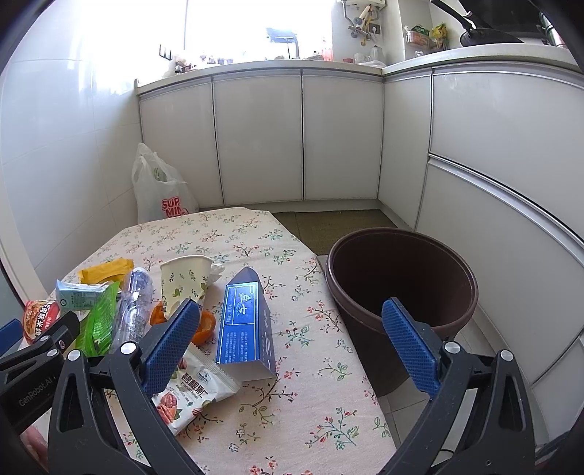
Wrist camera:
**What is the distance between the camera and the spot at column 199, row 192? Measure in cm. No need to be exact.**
About 105 cm

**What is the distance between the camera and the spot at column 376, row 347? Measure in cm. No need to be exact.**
About 26 cm

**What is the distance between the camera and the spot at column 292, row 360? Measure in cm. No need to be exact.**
About 23 cm

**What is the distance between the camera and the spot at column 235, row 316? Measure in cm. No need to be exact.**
About 22 cm

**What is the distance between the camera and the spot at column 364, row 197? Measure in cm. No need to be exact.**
About 114 cm

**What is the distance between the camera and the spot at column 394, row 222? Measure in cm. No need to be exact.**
About 105 cm

